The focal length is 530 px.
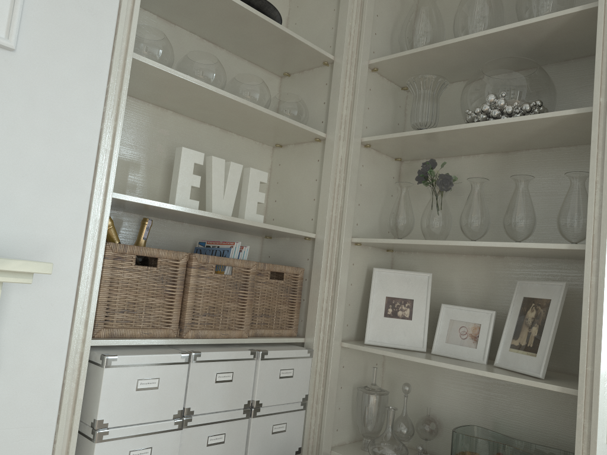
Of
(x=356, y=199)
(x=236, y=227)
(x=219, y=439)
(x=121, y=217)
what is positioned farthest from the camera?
(x=356, y=199)

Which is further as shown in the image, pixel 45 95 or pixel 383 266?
pixel 383 266

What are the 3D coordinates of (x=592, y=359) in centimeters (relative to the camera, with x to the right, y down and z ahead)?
(77, 35, 141)

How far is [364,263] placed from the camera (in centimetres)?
218

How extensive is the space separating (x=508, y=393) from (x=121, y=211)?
5.01 feet

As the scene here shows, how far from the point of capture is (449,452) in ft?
6.64

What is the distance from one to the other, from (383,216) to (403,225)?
0.63 ft

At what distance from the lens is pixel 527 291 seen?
1772 millimetres

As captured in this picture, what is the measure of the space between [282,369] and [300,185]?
2.54 feet

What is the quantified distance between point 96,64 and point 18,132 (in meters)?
0.28

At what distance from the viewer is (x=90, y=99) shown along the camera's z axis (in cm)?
137

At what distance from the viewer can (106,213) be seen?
1.40 metres

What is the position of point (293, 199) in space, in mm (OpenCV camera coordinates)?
(-41, -117, 2224)

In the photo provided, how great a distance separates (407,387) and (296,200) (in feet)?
2.86

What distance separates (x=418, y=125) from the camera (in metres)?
2.08

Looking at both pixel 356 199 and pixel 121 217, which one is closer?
pixel 121 217

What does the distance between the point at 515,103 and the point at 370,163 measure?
2.09 feet

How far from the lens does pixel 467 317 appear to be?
6.29 ft

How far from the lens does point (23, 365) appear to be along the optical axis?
1.26 metres

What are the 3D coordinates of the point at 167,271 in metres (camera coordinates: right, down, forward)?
(-0.42, 0.14, 1.64)

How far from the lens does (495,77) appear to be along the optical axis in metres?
1.77

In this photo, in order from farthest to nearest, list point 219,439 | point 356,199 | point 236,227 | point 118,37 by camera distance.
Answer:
point 356,199
point 236,227
point 219,439
point 118,37

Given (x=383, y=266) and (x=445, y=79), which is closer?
(x=445, y=79)
